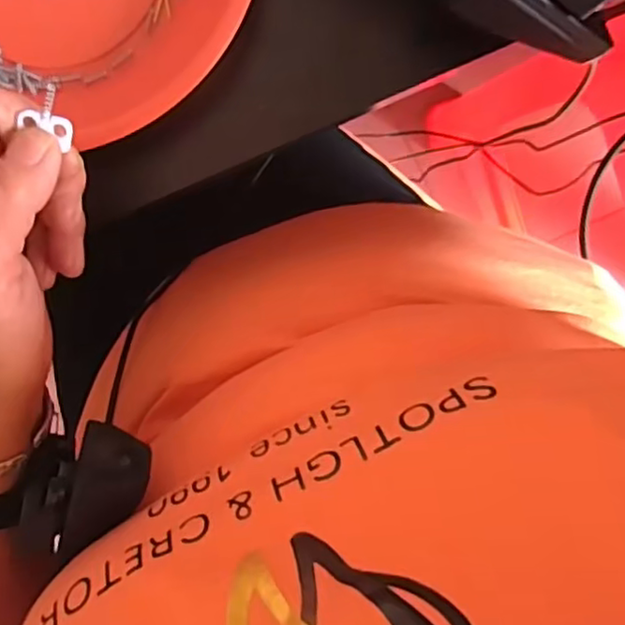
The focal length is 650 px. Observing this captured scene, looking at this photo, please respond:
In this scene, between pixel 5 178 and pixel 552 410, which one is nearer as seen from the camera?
pixel 5 178

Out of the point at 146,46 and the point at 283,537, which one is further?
the point at 146,46

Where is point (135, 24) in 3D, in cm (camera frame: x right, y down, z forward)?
(-8.4, -13.5, 28.9)

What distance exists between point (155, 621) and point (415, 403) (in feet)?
0.353

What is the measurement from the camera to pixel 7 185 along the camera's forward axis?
0.190 m

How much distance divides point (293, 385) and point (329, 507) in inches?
2.63

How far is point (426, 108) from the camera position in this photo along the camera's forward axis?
1.063m

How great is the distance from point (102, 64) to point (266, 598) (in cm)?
23.6

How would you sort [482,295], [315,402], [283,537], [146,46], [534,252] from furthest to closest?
[534,252], [482,295], [146,46], [315,402], [283,537]

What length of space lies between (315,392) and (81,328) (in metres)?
0.258

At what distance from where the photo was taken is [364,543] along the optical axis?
0.654 ft

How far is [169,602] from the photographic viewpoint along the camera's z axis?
203 mm

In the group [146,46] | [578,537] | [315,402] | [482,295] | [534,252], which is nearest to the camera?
[578,537]

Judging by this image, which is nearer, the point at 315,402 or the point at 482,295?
the point at 315,402

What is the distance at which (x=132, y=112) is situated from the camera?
0.274m

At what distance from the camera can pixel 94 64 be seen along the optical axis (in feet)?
0.948

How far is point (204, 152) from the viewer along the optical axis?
12.73 inches

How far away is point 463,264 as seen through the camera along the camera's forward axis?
0.347m

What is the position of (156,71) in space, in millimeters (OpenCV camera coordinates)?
(-72, -109, 282)

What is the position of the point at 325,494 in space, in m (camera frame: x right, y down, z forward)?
(0.002, 0.057, 0.215)

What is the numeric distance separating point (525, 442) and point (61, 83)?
9.65 inches

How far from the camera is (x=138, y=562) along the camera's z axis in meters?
0.216
